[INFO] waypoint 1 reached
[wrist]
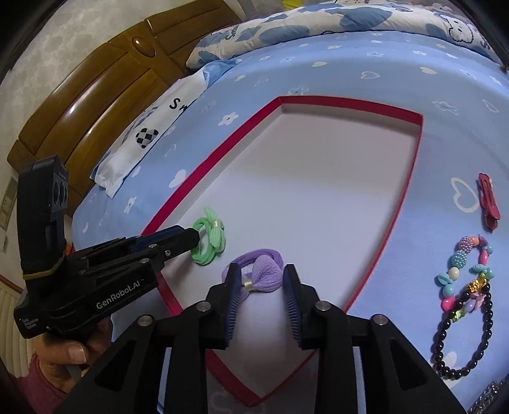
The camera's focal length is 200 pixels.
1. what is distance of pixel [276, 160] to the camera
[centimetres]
Approx. 21.7 cm.
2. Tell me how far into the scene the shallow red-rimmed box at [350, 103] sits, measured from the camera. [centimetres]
Approx. 19.1 cm.
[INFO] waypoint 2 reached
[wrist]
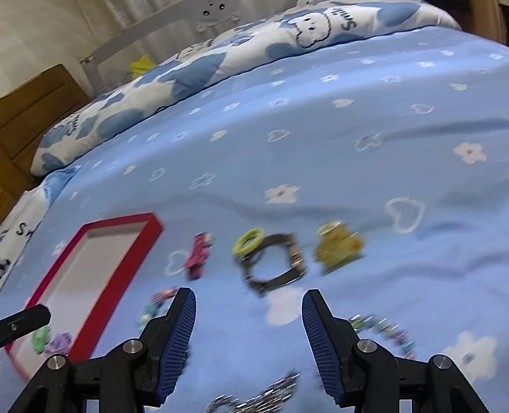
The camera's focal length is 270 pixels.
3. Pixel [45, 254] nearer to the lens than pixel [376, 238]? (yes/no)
No.
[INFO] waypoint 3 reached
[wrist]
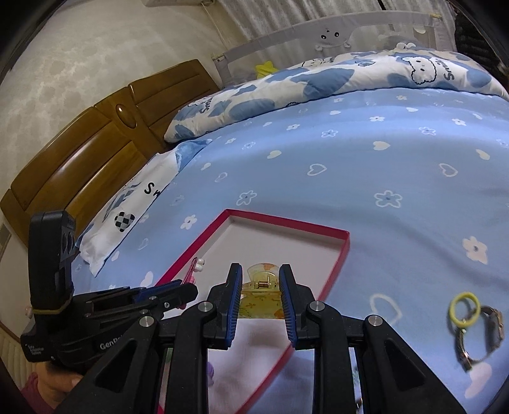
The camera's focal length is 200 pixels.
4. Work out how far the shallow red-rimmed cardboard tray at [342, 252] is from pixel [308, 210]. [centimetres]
Approx. 10.7 cm.
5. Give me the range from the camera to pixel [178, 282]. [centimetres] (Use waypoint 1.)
Approx. 18.0 cm.
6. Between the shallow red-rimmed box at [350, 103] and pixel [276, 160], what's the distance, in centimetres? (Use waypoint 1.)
Approx. 12.0 cm.
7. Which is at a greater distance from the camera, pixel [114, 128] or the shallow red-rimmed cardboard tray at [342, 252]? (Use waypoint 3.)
Pixel [114, 128].
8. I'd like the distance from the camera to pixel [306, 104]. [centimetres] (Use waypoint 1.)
Approx. 23.8 cm.
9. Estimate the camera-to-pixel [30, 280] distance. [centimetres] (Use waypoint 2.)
Approx. 43.0 cm.
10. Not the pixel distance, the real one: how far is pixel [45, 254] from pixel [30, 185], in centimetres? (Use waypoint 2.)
Approx. 80.7 cm.
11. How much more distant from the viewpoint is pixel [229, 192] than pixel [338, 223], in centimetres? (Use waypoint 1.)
Approx. 7.5 cm.
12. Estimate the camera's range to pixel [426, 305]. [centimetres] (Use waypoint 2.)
Approx. 15.5 cm.
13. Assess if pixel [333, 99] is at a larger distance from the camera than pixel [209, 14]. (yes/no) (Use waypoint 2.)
No.
